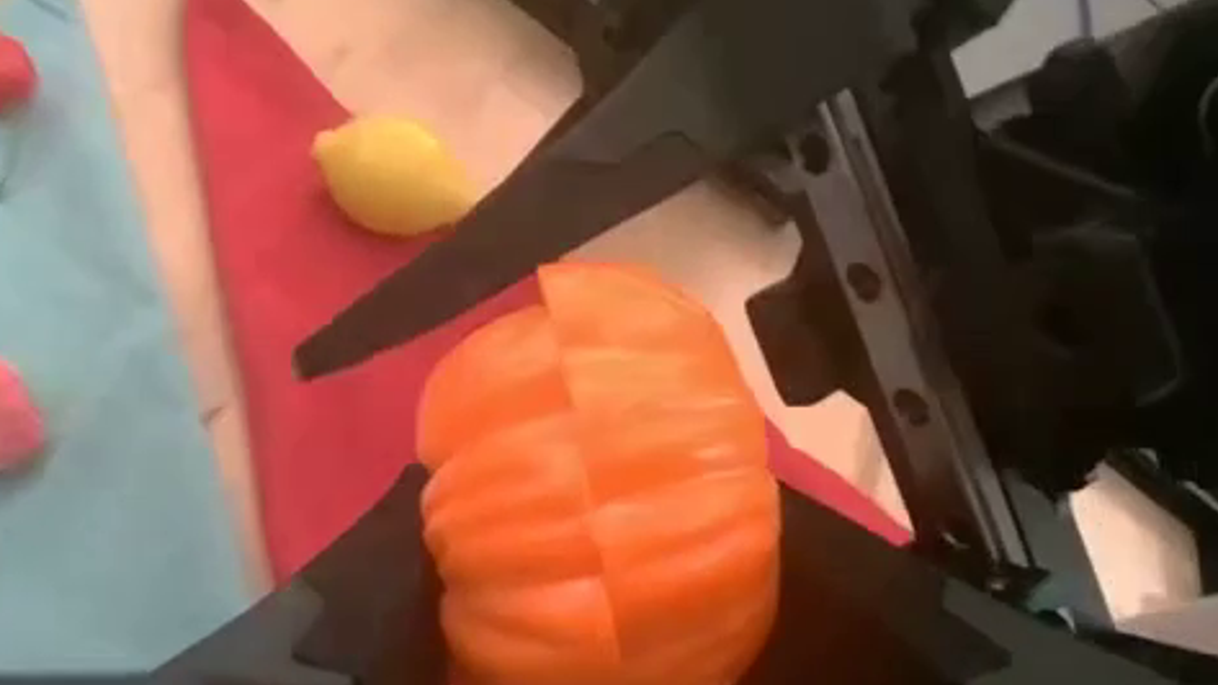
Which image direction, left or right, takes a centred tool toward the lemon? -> left
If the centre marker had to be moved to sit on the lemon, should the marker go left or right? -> left
